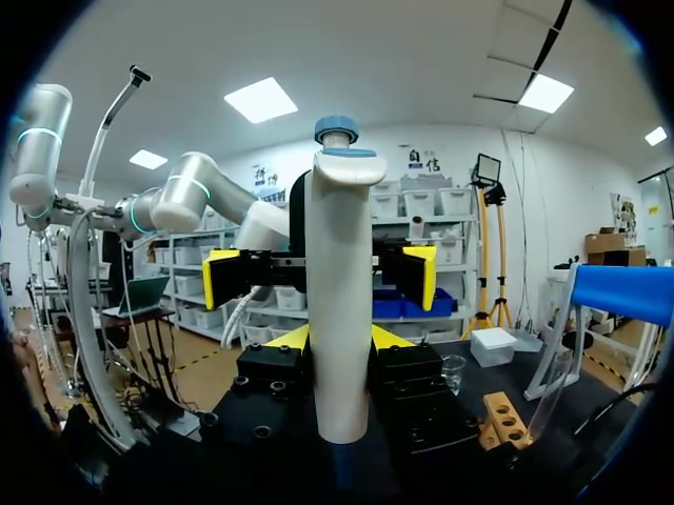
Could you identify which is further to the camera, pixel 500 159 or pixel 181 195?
pixel 500 159

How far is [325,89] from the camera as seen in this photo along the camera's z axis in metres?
1.759

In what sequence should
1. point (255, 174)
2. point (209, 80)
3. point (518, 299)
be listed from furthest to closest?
point (255, 174)
point (518, 299)
point (209, 80)

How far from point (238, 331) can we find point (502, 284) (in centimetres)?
288.3

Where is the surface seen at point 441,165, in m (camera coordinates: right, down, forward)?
(1.138, -0.922, 2.232)

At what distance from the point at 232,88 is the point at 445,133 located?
2.414 metres

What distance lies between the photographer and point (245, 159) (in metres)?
2.897

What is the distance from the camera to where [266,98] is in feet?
5.803

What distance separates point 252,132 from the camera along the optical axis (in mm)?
2404

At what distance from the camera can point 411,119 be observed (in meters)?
2.231

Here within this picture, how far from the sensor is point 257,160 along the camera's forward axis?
2.840m

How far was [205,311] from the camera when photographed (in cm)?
245.6

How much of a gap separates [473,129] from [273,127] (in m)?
2.497

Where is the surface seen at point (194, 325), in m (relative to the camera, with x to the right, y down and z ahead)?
(-2.042, 1.096, 2.442)

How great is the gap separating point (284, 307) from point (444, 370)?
1933 mm

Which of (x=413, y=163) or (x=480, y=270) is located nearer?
(x=480, y=270)

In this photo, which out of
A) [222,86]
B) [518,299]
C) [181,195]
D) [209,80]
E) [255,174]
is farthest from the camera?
[255,174]

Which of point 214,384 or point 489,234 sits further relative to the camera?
point 489,234

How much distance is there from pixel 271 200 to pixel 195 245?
147.9 centimetres

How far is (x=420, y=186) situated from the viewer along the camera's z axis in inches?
89.75

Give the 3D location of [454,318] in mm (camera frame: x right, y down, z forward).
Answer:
(956, 609, 1644)

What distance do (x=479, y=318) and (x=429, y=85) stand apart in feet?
7.024

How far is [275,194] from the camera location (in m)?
2.715
